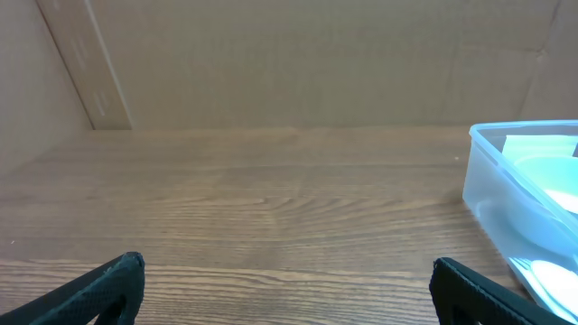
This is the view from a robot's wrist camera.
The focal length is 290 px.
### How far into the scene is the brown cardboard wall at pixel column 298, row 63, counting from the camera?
55.3 centimeters

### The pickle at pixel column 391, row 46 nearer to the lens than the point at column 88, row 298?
I can't see the pickle here.

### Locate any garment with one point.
I can't see the garment here.

